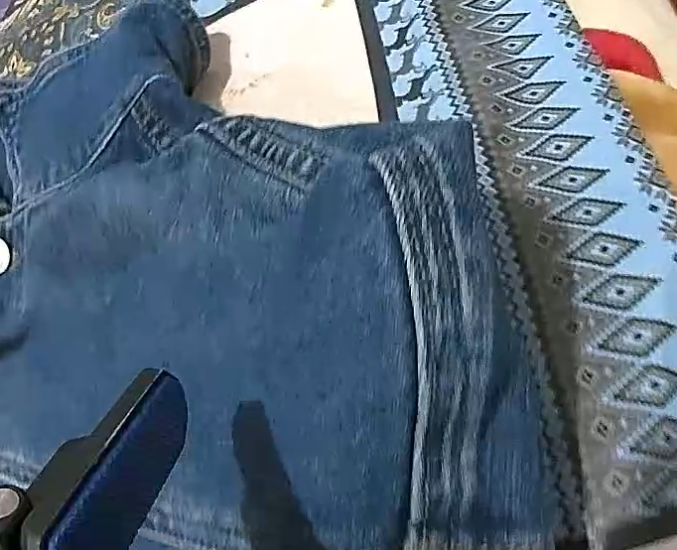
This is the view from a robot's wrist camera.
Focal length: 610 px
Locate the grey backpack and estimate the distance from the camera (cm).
This image doesn't seem to have a grey backpack in it.
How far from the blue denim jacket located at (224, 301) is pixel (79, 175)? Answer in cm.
about 11.8 cm
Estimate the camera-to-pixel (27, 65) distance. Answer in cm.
about 31.8 cm
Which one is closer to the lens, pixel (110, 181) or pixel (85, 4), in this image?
pixel (110, 181)
